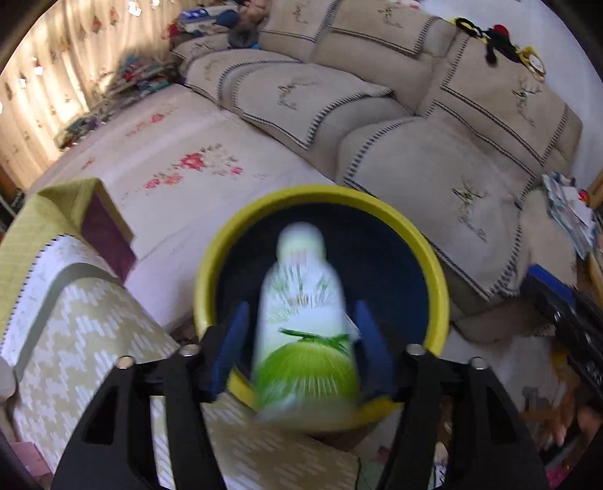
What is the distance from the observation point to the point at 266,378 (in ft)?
0.35

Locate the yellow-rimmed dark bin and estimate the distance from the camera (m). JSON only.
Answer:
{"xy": [433, 271], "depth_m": 0.203}

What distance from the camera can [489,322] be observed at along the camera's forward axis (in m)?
0.59

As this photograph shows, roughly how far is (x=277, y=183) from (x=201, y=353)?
85.7cm

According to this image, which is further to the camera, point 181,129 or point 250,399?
point 181,129

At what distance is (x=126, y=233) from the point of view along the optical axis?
1.320ft

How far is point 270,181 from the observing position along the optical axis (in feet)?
2.90

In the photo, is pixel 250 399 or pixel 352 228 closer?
pixel 250 399

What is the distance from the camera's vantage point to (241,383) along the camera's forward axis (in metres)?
0.15

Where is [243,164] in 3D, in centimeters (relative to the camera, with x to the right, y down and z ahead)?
(-23.7, -36.2, 93.3)

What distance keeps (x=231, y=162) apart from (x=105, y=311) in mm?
926

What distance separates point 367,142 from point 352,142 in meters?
0.05

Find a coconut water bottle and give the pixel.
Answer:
(305, 320)

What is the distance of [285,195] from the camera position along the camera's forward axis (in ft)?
0.77

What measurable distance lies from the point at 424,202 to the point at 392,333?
613mm

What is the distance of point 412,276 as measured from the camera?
0.749ft

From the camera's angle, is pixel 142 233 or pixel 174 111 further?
pixel 174 111

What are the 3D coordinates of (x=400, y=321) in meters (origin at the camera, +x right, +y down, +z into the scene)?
(0.109, 0.078, 0.223)

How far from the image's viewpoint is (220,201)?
0.82 meters

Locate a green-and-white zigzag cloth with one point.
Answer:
(87, 320)
